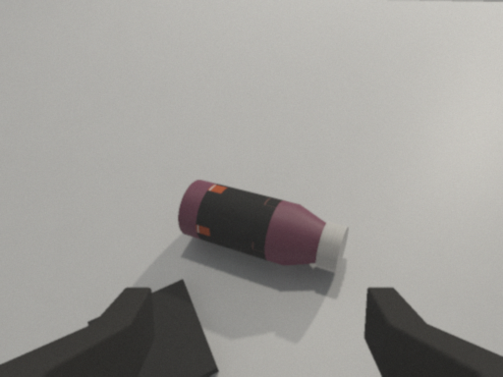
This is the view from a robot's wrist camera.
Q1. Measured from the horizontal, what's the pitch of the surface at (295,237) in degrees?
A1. ~42 degrees.

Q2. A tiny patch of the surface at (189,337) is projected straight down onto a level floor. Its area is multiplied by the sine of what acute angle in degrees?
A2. ~90 degrees.

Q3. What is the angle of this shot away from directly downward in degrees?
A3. ~45 degrees.

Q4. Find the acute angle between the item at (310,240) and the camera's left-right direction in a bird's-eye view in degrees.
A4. ~24 degrees.

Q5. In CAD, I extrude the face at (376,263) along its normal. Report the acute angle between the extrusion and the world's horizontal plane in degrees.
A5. ~90 degrees.

